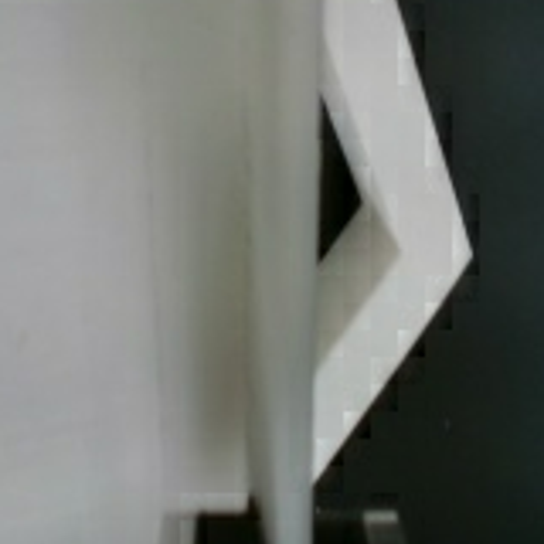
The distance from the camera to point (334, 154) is 19 cm.
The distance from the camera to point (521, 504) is 26 cm.
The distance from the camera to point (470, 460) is 25 cm.
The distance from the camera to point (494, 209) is 22 cm.
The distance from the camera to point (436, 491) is 24 cm.
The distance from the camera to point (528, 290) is 23 cm.
